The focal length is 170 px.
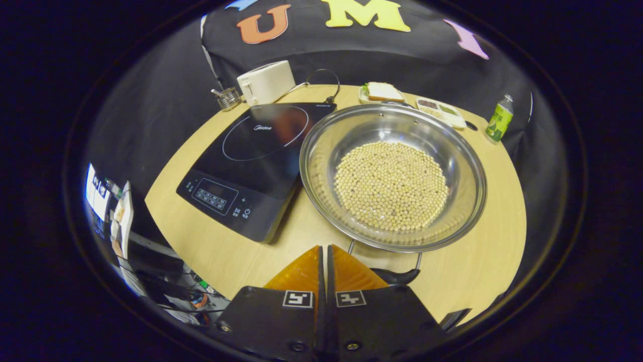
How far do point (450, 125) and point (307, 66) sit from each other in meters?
0.637

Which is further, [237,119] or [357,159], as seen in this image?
[237,119]

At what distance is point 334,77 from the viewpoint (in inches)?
23.10

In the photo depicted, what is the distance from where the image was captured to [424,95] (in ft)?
1.689

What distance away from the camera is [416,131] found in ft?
0.878

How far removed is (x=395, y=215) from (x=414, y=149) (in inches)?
6.42

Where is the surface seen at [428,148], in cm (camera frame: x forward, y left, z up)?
(26.2, -20.9, 8.1)

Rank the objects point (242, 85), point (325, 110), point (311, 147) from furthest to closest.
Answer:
point (242, 85) > point (325, 110) > point (311, 147)

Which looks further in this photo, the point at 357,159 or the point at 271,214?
the point at 357,159

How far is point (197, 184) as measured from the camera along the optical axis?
232mm

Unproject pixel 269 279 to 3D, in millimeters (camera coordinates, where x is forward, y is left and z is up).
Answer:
(185, 76, -153)

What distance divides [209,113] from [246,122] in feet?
1.826

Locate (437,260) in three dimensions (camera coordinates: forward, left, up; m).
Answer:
(0.166, -0.168, -0.125)

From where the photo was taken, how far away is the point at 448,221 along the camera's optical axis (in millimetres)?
169

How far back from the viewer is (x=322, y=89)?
531mm

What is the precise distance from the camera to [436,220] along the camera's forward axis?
0.622ft

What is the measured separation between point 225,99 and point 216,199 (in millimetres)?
544

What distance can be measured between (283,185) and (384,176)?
16.1 centimetres

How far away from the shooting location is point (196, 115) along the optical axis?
1.941ft

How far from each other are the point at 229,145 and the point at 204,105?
2.062 ft

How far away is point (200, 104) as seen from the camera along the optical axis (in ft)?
1.812

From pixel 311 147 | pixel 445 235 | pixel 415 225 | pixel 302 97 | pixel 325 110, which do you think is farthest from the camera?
pixel 302 97
